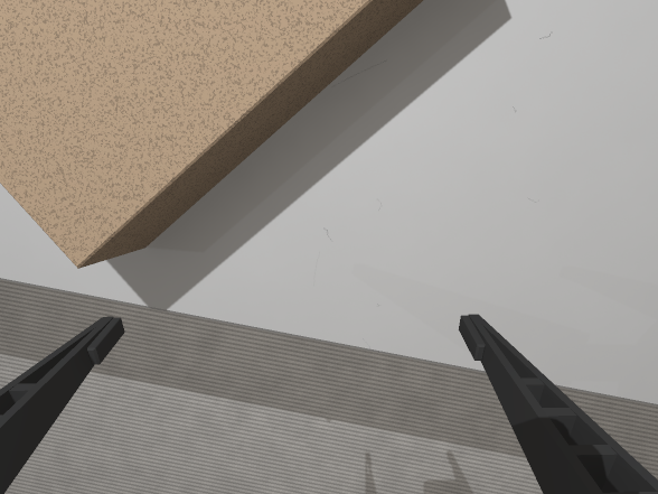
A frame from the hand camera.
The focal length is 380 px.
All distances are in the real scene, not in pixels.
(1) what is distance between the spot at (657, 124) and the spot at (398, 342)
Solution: Around 16.7 centimeters.
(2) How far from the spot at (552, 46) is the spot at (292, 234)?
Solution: Around 15.7 centimeters.
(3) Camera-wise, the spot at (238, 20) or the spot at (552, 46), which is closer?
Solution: The spot at (238, 20).
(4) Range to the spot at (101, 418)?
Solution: Around 100.1 centimeters.
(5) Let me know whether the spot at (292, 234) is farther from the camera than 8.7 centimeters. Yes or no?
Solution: Yes.
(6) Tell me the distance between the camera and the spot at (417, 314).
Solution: Around 20.8 centimeters.
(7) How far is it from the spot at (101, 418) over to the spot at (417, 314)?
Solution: Around 109.2 centimeters.
